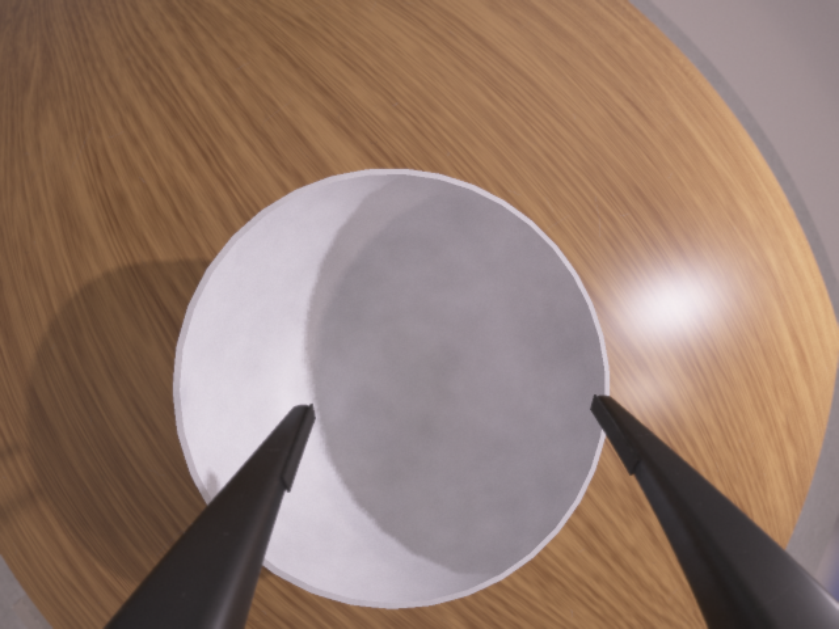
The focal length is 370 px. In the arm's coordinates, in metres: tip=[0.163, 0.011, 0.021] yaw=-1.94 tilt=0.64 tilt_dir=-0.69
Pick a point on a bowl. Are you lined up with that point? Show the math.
Bowl: at (399, 383)
Where the gripper would land if it went straight down: (393, 401)
Gap right in the image: about 0.004 m
Gap up in the image: about 0.010 m
Image right, in the arm's axes = (cos(yaw), sin(yaw)) = (cos(-1.94), sin(-1.94)) = (-0.361, -0.933)
Image up, in the arm's axes = (-sin(yaw), cos(yaw)) = (0.933, -0.361)
Move = gap right * image right + gap up * image up = 0.004 * (-0.361, -0.933) + 0.010 * (0.933, -0.361) = (0.008, -0.007) m
Target = tip + move = (0.163, 0.011) + (0.008, -0.007) = (0.171, 0.004) m
Length of the move = sqrt(0.008^2 + (-0.007)^2) = 0.011 m
Lined up (within 0.02 m)? 0.011 < 0.02, so yes
